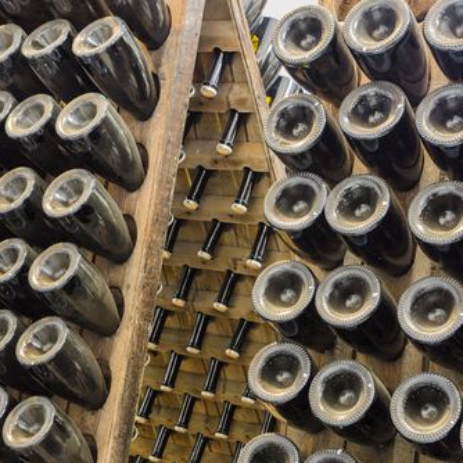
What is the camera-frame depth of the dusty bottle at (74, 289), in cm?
150.0
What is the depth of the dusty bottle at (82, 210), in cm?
152.4
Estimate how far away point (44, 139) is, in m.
1.578
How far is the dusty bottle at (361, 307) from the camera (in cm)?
124.9
